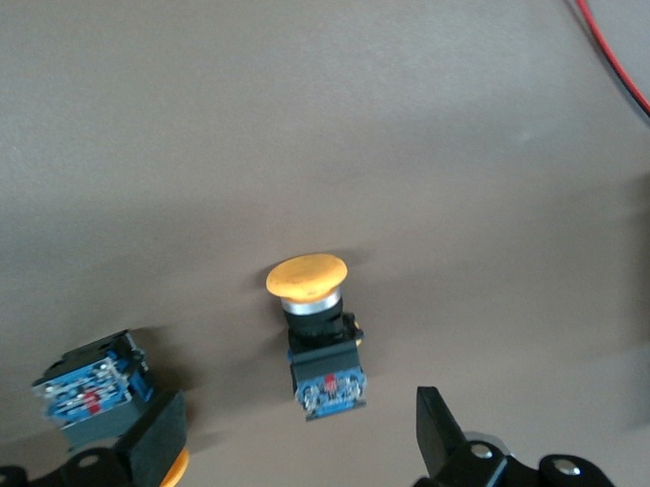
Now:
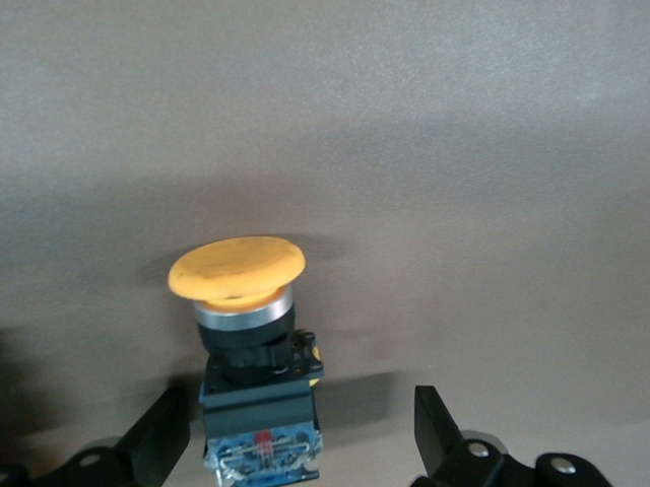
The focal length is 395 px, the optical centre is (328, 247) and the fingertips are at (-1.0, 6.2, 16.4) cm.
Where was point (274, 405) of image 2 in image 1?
[336, 358]
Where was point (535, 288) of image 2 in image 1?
[502, 270]
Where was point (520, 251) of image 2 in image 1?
[488, 245]
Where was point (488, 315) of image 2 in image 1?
[470, 291]
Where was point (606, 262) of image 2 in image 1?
[551, 247]
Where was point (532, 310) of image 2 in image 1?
[501, 285]
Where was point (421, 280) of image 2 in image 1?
[422, 272]
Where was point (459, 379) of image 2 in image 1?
[454, 337]
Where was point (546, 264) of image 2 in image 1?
[508, 252]
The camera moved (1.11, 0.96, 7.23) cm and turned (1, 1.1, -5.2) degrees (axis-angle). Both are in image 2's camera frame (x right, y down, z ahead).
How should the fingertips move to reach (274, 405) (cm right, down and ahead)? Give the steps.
Same point in image 1: (336, 358)
Lens distortion: small
Corrected for the turn = (336, 358) rotated by (-1, -1.1, 5.2) degrees = (318, 365)
Shift in x = 318 - 274 = 44 px
Pixels from centre = 318 - 328 = -10 px
Depth = (focal length * move right - pixels from centre * move ahead) / shift = (395 * 1.11 - (-10) * 7.23) / 44 = (438.45 - (-72.3)) / 44 = 510.75 / 44 = 11.6 cm
Right of the camera = (x - centre x) * depth / focal length = (274 - 328) * 11.6 / 395 = -1.6 cm
Down from the camera = (y - centre y) * depth / focal length = (405 - 247) * 11.6 / 395 = 4.6 cm
From the fingertips = (right, down, depth) - fingertips = (-1.6, 4.6, 11.6) - (-1.0, 6.2, 16.4) = (-0.6, -1.6, -4.8) cm
Between the fingers? no
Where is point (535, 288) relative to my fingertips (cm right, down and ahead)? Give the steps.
Same point in image 1: (502, 270)
Lens distortion: small
Corrected for the turn = (502, 270) rotated by (-1, -1.1, 5.2) degrees = (490, 292)
Shift in x = 490 - 535 = -45 px
Pixels from centre = 490 - 328 = 162 px
Depth = (focal length * move right - pixels from centre * move ahead) / shift = (395 * 1.11 - 162 * 7.23) / (-45) = (438.45 - 1171.26) / (-45) = -732.81 / (-45) = 16.3 cm
Right of the camera = (x - centre x) * depth / focal length = (535 - 328) * 16.3 / 395 = 8.5 cm
Down from the camera = (y - centre y) * depth / focal length = (288 - 247) * 16.3 / 395 = 1.7 cm
From the fingertips = (right, down, depth) - fingertips = (8.5, 1.7, 16.3) - (-1.0, 6.2, 16.4) = (9.5, -4.5, -0.1) cm
Between the fingers? no
